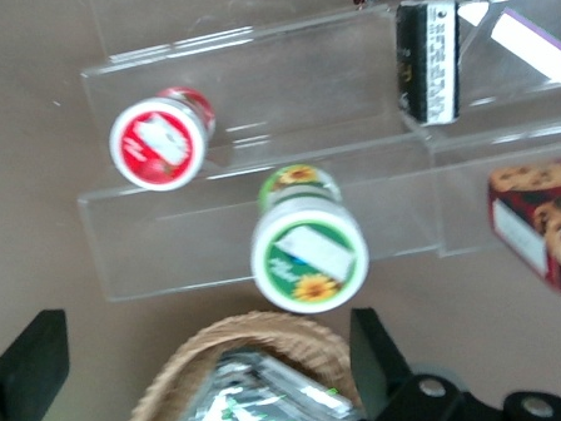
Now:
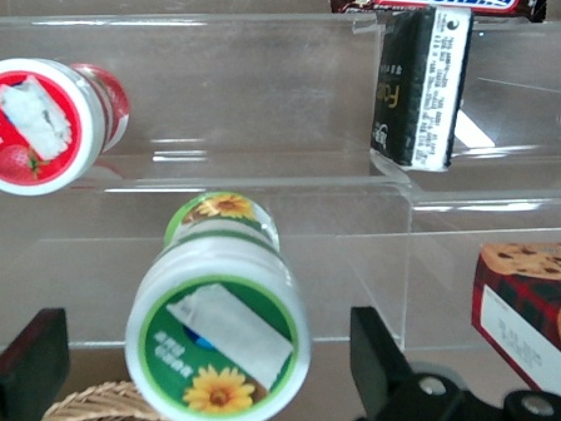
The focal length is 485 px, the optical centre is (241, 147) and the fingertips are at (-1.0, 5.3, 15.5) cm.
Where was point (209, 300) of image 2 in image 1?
[299, 236]
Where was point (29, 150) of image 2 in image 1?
[163, 161]
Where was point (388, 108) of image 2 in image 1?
[405, 81]
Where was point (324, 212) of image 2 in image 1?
[369, 166]
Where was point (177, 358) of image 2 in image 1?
[285, 272]
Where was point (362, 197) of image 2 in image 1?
[394, 151]
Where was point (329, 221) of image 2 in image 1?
[373, 171]
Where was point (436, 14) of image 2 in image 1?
[428, 9]
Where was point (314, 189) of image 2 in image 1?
[358, 152]
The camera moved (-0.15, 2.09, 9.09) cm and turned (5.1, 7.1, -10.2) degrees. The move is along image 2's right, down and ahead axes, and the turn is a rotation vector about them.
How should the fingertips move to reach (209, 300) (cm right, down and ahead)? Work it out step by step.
Match in image 1: (299, 236)
Lens distortion: small, but the shift is too small to rely on once the turn is undone
Depth by eye ≈ 13.6 cm
Right of the camera = (x - centre x) * depth / focal length = (209 - 241) * 13.6 / 485 = -0.9 cm
Down from the camera = (y - centre y) * depth / focal length = (300 - 147) * 13.6 / 485 = 4.3 cm
From the fingertips = (right, down, depth) - fingertips = (-0.9, 4.3, 13.6) - (-1.0, 5.3, 15.5) = (0.1, -1.0, -1.9) cm
Between the fingers? maybe
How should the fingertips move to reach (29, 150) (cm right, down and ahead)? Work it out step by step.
Match in image 1: (163, 161)
Lens distortion: small
With the camera's turn undone = (163, 161) rotated by (-5.1, -7.1, 10.2) degrees = (94, 185)
Disparity in x = 94 - 29 = 65 px
Pixels from centre = 94 - 241 = -147 px
Depth = (focal length * move right - pixels from centre * move ahead) / disparity = (485 * (-0.15) - (-147) * 9.09) / 65 = (-72.75 - (-1336.23)) / 65 = 1263.48 / 65 = 19.4 cm
Right of the camera = (x - centre x) * depth / focal length = (29 - 241) * 19.4 / 485 = -8.5 cm
Down from the camera = (y - centre y) * depth / focal length = (150 - 147) * 19.4 / 485 = 0.1 cm
From the fingertips = (right, down, depth) - fingertips = (-8.5, 0.1, 19.4) - (-1.0, 5.3, 15.5) = (-7.5, -5.2, 3.9) cm
Between the fingers? no
